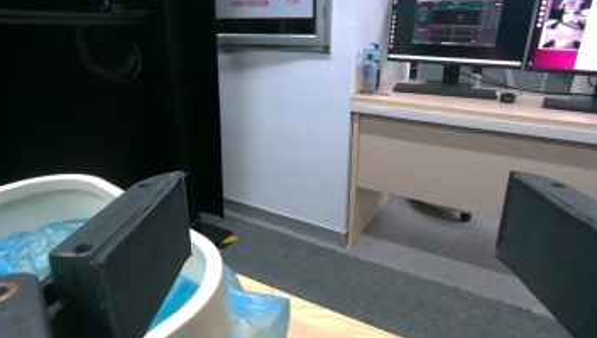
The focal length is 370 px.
The spot at pixel (376, 234) is how far from the camera? -> 6.1 feet
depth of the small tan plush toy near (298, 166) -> small tan plush toy not found
Where in the image do you see a desk, and how far from the camera (in feet)? -> (503, 130), 4.1 feet
